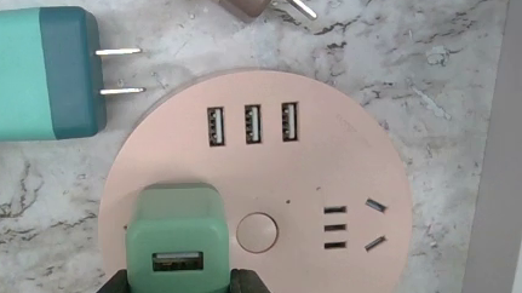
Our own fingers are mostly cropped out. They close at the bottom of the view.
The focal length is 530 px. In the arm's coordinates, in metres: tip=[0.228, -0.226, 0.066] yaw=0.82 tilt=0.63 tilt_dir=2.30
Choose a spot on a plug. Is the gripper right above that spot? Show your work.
Plug: pixel (24, 55)
Spot straight below the gripper: (184, 281)
Offset right in the image: about -0.048 m
Offset up in the image: about 0.063 m
Image right, in the arm's axes = (cos(yaw), sin(yaw)) = (cos(0.82), sin(0.82)) = (0.682, 0.731)
Image up, in the arm's axes = (-sin(yaw), cos(yaw)) = (-0.731, 0.682)
Move = offset right * image right + offset up * image up = -0.048 * (0.682, 0.731) + 0.063 * (-0.731, 0.682) = (-0.079, 0.008) m
New position = tip + move = (0.228, -0.226) + (-0.079, 0.008) = (0.149, -0.218) m
Length of the move = sqrt((-0.079)^2 + 0.008^2) = 0.079 m
Lined up (within 0.02 m)? 0.079 >= 0.02, so no
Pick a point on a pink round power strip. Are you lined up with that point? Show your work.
Pink round power strip: pixel (259, 133)
Spot straight below the gripper: (184, 281)
Offset right in the image: about 0.025 m
Offset up in the image: about 0.039 m
Image right, in the arm's axes = (cos(yaw), sin(yaw)) = (cos(0.82), sin(0.82)) = (0.682, 0.731)
Image up, in the arm's axes = (-sin(yaw), cos(yaw)) = (-0.731, 0.682)
Move = offset right * image right + offset up * image up = 0.025 * (0.682, 0.731) + 0.039 * (-0.731, 0.682) = (-0.011, 0.045) m
New position = tip + move = (0.228, -0.226) + (-0.011, 0.045) = (0.217, -0.181) m
Length of the move = sqrt((-0.011)^2 + 0.045^2) = 0.046 m
Lined up (within 0.02 m)? 0.046 >= 0.02, so no
